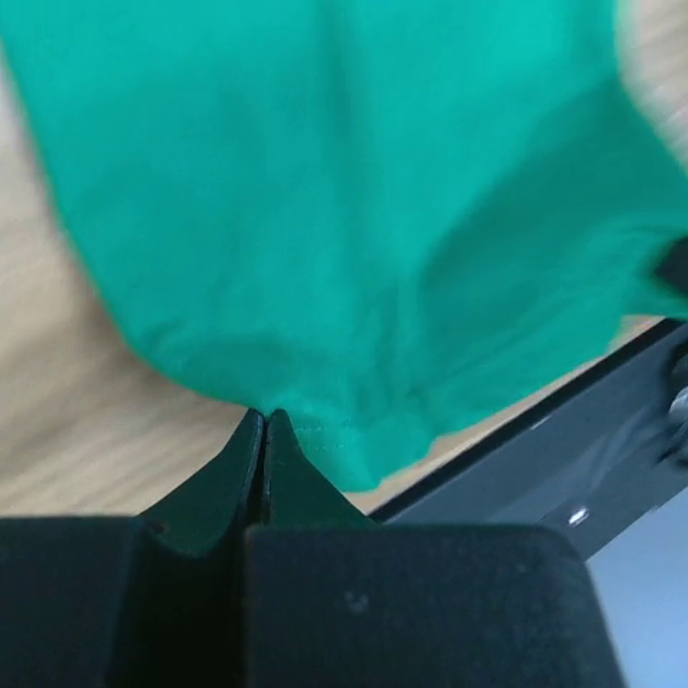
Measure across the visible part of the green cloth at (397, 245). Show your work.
Physical span: about 19.0 cm
Edges: (73, 245), (665, 245)
Span in the image = 665 - 73 = 592 px
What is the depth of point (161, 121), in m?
0.165
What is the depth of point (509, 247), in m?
0.217
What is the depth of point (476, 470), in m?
0.280
